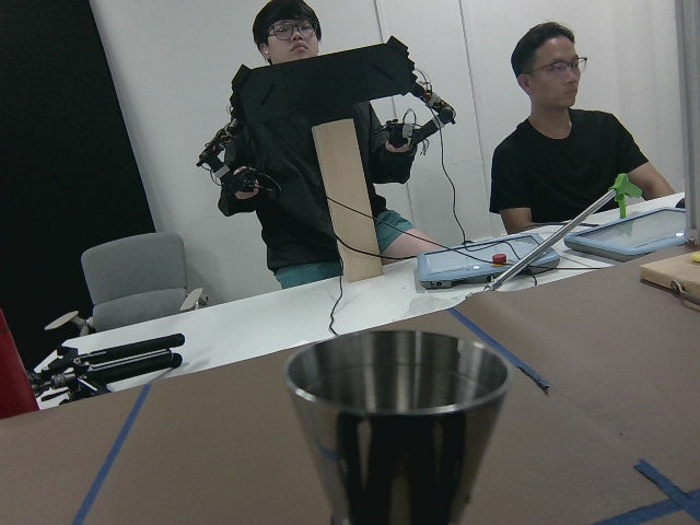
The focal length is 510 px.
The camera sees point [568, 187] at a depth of 167.2 centimetres.
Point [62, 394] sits 82.5 centimetres from the camera.
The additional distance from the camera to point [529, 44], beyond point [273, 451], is 115.9 centimetres.
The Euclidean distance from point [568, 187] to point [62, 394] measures 152.8 centimetres.
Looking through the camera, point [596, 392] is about 43.1 centimetres away.
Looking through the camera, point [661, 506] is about 30.3 centimetres away.
